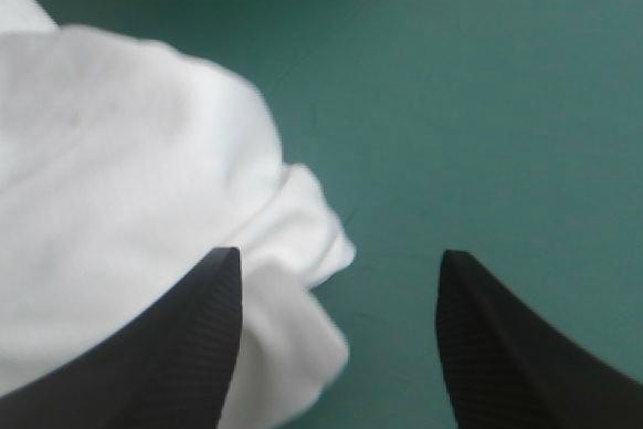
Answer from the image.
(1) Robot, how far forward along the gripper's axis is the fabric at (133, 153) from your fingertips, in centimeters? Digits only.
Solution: 12.9
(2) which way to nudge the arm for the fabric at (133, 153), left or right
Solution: left
